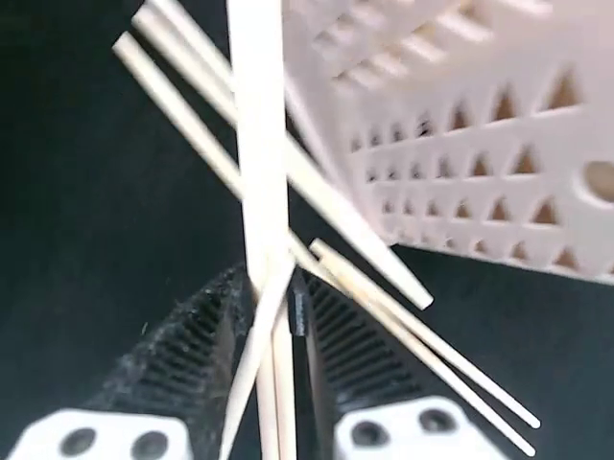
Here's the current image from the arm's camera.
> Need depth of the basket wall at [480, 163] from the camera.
around 126 mm
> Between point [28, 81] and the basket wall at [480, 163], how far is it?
around 167 mm
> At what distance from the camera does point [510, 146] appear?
around 113 mm
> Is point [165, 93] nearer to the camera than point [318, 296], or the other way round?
point [318, 296]
